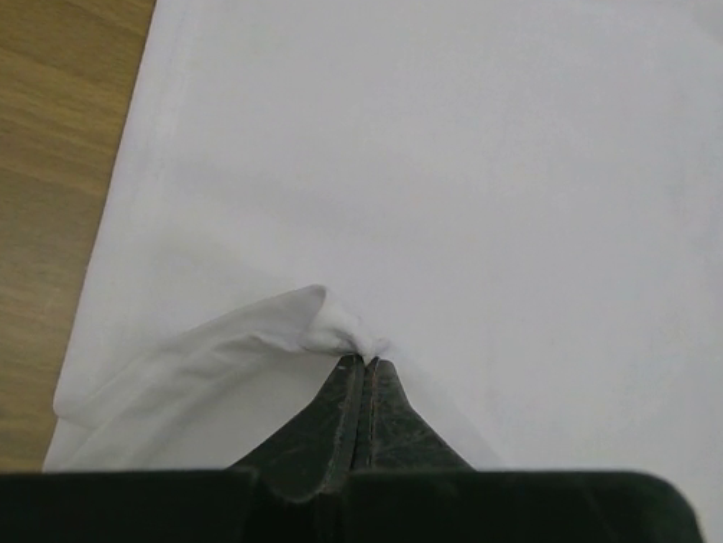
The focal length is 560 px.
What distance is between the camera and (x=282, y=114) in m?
0.238

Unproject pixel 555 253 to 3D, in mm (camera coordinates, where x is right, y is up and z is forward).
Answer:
(93, 8, 265)

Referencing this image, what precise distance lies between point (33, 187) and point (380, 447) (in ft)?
0.582

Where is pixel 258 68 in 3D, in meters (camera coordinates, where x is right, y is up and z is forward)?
(-0.042, 0.083, 0.239)

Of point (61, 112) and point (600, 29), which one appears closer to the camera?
point (61, 112)

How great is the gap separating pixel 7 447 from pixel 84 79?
13.3 cm

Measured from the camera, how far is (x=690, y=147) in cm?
30.6

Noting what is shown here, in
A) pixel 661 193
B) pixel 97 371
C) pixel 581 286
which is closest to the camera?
pixel 97 371

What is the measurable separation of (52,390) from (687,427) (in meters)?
0.283

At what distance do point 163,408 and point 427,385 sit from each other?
10.3 centimetres

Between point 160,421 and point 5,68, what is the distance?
13.7 centimetres

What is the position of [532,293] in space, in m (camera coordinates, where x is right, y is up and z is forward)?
(0.080, -0.010, 0.257)

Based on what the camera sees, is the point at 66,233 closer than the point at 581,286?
Yes

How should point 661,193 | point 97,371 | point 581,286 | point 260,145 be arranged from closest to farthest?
point 97,371
point 260,145
point 581,286
point 661,193

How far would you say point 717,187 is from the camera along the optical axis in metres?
0.307

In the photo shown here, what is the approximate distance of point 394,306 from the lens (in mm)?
235

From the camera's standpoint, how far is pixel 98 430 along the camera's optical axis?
19.0cm

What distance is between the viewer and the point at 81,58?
21.8 cm

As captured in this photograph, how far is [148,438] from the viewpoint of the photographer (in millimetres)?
195

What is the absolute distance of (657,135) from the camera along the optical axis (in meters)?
0.300

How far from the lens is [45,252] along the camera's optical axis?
201 millimetres

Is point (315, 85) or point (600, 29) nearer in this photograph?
point (315, 85)

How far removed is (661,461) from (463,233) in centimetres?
14.9
